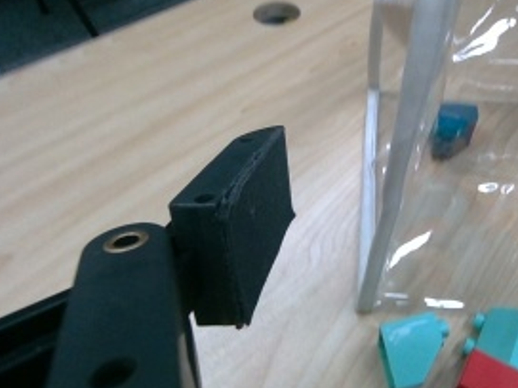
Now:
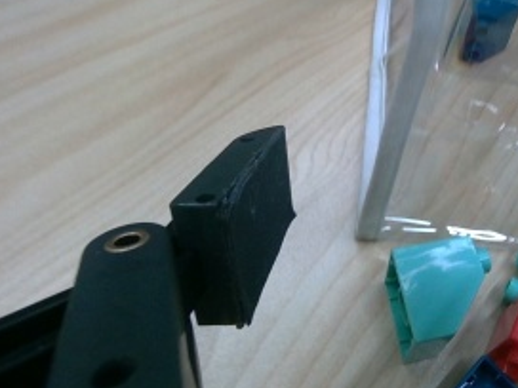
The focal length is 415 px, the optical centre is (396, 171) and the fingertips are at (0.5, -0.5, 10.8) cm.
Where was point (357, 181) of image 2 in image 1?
[355, 264]
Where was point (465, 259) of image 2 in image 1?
[430, 327]
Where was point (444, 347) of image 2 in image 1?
out of view
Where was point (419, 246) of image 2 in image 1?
[398, 321]
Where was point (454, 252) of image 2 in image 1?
[423, 322]
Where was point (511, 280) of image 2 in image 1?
[467, 339]
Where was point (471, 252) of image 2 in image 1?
[434, 322]
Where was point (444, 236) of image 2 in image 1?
[421, 305]
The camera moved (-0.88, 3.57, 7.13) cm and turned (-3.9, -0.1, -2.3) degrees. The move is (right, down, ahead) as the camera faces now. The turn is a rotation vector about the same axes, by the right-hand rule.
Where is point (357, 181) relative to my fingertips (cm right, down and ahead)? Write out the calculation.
Same point in image 1: (355, 264)
Lens distortion: small
With the camera's turn undone = (355, 264) rotated by (3.9, 0.1, 2.3) degrees = (353, 233)
Parallax in y = 233 − 181 = 52 px
Pixels from centre = 233 − 171 = 62 px
Depth = (focal length × move down − pixels from centre × move ahead) ÷ parallax = (415 × 3.57 − 62 × 7.13) ÷ 52 = (1481.55 − 442.06) ÷ 52 = 1039.49 ÷ 52 = 20.0 cm
Right of the camera = (x − centre x) × depth ÷ focal length = (357 − 396) × 20.0 ÷ 415 = -1.9 cm
Down from the camera = (y − centre y) × depth ÷ focal length = (181 − 171) × 20.0 ÷ 415 = 0.5 cm
Offset = (right, down, depth) − fingertips = (-1.9, 0.5, 20.0) − (0.5, -0.5, 10.8) = (-2.4, 1.0, 9.2) cm
Between the fingers? no
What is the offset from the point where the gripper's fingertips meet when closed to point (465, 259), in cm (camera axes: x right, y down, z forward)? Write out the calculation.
Same point in image 1: (430, 327)
Lens distortion: small
With the camera's turn undone = (430, 327) rotated by (3.9, 0.1, 2.3) degrees = (424, 297)
Parallax in x = 424 − 465 = -41 px
Pixels from centre = 424 − 396 = 28 px
Depth = (focal length × move right − pixels from centre × move ahead) ÷ parallax = (415 × (-0.88) − 28 × 7.13) ÷ (-41) = (-365.2 − 199.64) ÷ (-41) = -564.84 ÷ (-41) = 13.8 cm
Right of the camera = (x − centre x) × depth ÷ focal length = (465 − 396) × 13.8 ÷ 415 = 2.3 cm
Down from the camera = (y − centre y) × depth ÷ focal length = (259 − 171) × 13.8 ÷ 415 = 2.9 cm
Offset = (right, down, depth) − fingertips = (2.3, 2.9, 13.8) − (0.5, -0.5, 10.8) = (1.8, 3.4, 3.0) cm
Between the fingers? no
